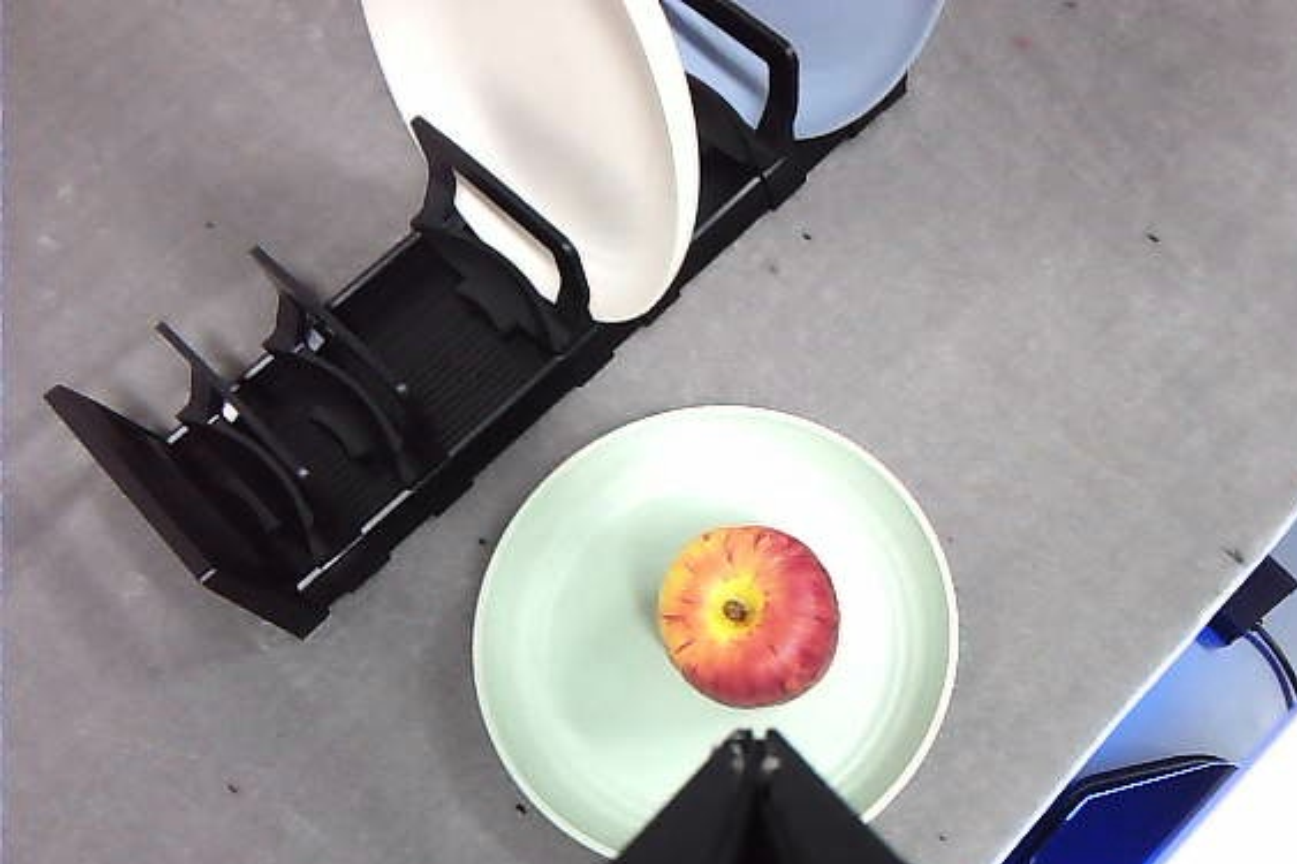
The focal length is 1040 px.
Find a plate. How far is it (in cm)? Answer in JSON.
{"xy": [602, 671], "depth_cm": 45.1}
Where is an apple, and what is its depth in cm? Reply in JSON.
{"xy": [747, 616], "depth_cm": 37.9}
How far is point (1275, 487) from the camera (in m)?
0.456
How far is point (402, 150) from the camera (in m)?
0.557
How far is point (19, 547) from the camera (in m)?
0.494
